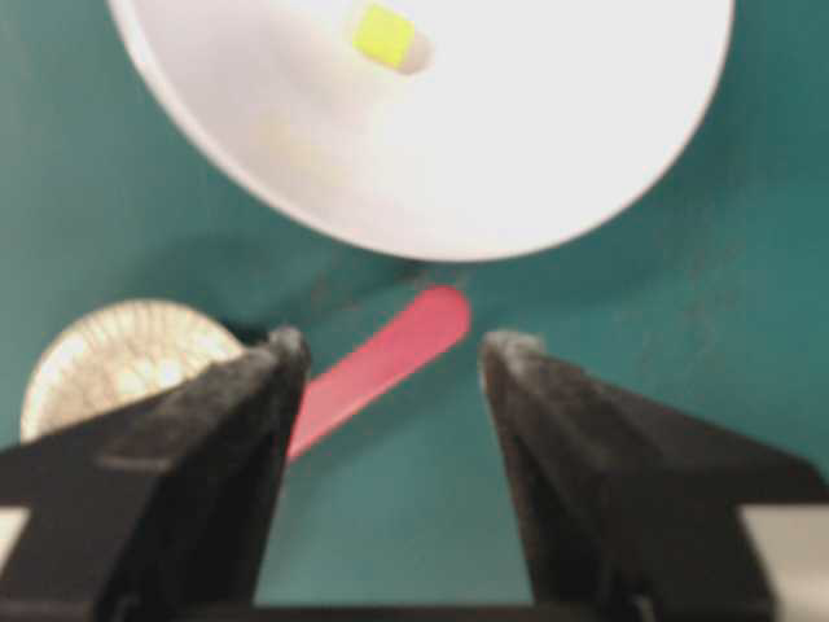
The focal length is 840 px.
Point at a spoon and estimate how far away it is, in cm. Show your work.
Location: (377, 362)
Edge pixels: (355, 350), (386, 390)
Span in the image = √((386 − 355)² + (390 − 350)²) = 51 px
Physical span ≈ 1.4 cm
Depth = focal length × physical span / span in the image = 840 × 1.4 / 51 = 23.1 cm
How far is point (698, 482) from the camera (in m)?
0.08
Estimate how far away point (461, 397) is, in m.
0.27
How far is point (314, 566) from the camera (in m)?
0.26
